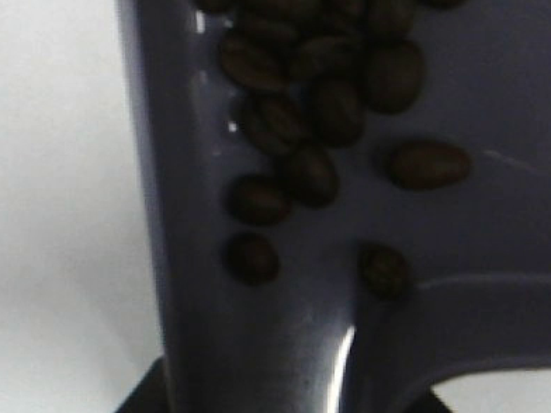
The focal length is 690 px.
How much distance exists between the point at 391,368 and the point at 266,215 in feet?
0.103

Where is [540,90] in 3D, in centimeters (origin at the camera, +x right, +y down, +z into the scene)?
(4.2, -1.8, 11.1)

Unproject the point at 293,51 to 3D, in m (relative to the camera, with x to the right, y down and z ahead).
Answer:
(0.003, -0.023, 0.106)

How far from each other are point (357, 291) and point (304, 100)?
0.035 meters

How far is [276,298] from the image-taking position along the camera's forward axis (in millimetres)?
121

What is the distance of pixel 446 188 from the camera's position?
0.380 feet

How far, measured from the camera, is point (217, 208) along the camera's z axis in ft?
0.381

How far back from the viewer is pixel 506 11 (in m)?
0.108

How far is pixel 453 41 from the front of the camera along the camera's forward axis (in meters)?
0.109

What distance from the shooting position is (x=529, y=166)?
0.376ft

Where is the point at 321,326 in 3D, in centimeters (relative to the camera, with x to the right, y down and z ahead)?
(0.8, 2.1, 12.2)

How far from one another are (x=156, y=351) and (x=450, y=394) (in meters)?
0.051

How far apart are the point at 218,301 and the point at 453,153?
4.7cm

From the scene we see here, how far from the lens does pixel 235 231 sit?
0.384 ft

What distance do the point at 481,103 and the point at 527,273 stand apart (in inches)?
1.25

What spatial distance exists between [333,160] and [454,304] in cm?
3.3

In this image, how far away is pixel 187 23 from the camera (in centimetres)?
10.8

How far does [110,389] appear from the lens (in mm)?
126
